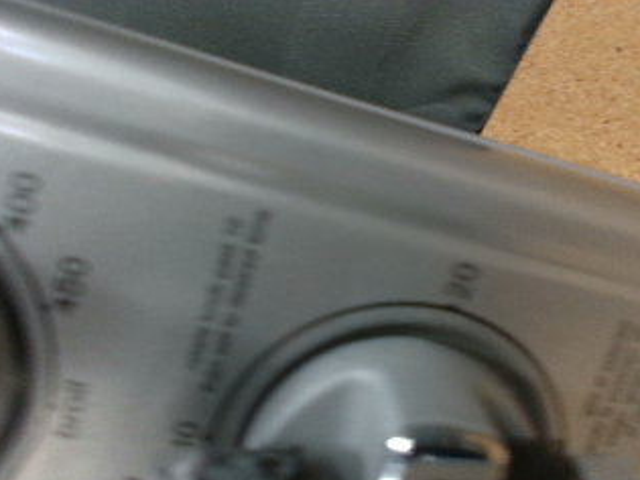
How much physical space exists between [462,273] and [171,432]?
1.45 inches

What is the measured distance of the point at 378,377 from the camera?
0.066 meters

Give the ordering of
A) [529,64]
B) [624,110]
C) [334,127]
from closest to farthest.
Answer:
[334,127] → [624,110] → [529,64]

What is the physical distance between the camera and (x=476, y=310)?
0.069 m

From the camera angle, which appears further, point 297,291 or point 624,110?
point 624,110

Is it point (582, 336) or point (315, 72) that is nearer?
point (582, 336)

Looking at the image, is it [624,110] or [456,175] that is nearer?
[456,175]

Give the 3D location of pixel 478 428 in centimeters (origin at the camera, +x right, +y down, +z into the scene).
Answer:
(1.6, 1.9, 6.1)

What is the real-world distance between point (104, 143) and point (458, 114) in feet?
0.987

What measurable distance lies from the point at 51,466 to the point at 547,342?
5.8cm

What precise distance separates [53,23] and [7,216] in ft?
0.065

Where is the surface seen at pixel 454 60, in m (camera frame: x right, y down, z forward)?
(0.070, -0.094, 0.326)

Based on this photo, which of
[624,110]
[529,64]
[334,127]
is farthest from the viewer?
[529,64]

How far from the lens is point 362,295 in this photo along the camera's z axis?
0.068m

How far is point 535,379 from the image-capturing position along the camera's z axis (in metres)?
0.072

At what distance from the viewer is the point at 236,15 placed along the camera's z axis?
313mm

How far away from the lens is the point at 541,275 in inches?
2.71

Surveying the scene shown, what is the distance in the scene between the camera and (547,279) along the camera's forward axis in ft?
0.226

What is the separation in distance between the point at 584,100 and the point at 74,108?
0.234 meters

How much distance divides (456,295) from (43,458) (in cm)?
4.9

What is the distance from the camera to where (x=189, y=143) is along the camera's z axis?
63mm

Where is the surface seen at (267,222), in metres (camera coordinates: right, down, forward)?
(-0.006, -0.002, 0.065)

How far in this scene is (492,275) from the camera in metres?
0.068
